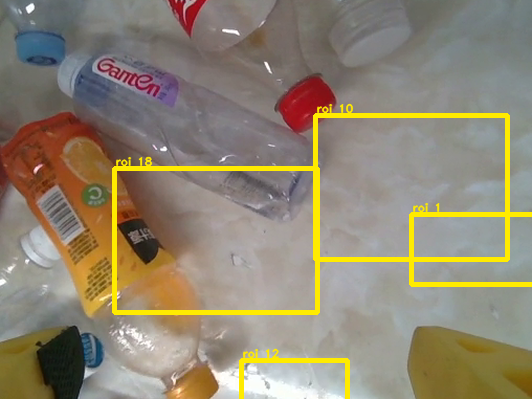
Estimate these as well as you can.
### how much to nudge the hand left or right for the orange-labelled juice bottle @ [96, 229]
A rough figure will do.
Left: 87 mm

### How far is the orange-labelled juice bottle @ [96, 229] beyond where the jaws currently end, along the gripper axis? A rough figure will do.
143 mm

